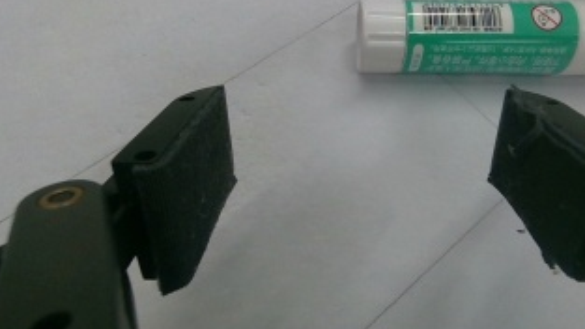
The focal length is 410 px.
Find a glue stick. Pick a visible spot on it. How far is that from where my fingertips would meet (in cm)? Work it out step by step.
Where the fingertips would meet: at (354, 135), depth ~ 10.8 cm
Glue stick: at (423, 36), depth ~ 13.0 cm
Ahead = object depth - fingertip depth = 13.0 - 10.8 = 2.2 cm
Right of the fingertips ~ 2.3 cm
Down from the fingertips ~ -3.3 cm
Distance = sqrt(ahead**2 + right**2 + down**2) = sqrt(2.2**2 + 2.3**2 + (-3.3)**2) = 4.6 cm
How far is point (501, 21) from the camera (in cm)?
13.0
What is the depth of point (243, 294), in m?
0.117
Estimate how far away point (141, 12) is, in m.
0.157
